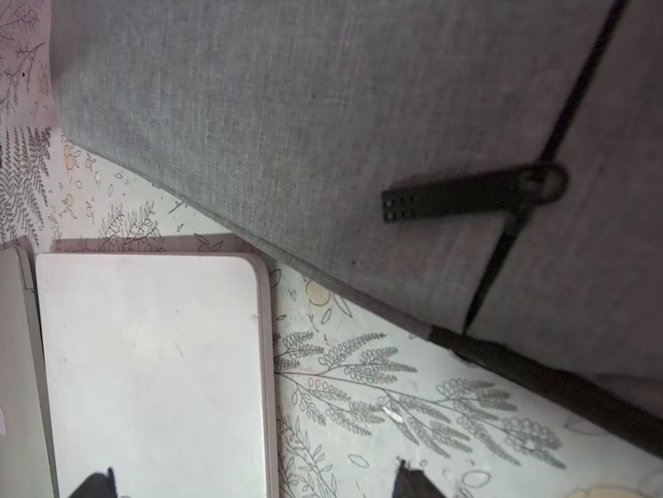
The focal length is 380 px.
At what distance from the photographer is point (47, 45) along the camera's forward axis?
0.239 meters

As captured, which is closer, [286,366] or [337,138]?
[337,138]

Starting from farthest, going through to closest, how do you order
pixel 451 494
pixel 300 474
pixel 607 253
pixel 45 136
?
pixel 45 136, pixel 300 474, pixel 451 494, pixel 607 253

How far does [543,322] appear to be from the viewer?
0.301 ft

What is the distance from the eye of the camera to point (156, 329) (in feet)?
0.623

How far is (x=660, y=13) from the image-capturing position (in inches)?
3.10

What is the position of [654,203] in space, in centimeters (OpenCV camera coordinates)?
(5.5, -0.7, 8.2)

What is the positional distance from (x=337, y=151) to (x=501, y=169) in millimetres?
40

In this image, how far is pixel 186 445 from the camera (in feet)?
0.614

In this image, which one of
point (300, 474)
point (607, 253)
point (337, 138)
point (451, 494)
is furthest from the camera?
point (300, 474)

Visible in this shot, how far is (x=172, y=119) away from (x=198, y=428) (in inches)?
5.44

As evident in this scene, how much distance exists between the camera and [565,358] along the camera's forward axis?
9.3cm

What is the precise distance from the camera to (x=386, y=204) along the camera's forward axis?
0.341 ft

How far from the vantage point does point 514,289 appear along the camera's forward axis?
0.092m

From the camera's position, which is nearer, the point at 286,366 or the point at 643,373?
the point at 643,373

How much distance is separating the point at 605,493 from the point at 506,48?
0.107 meters

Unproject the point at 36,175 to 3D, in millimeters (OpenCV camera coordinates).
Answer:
(-226, -54, 259)

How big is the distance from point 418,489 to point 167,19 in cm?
15.6

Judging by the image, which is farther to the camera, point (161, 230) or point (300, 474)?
point (161, 230)

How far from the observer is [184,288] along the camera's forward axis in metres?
0.178

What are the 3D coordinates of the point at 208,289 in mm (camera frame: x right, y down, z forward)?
(-58, 17, 170)

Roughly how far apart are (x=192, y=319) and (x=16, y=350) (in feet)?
0.751
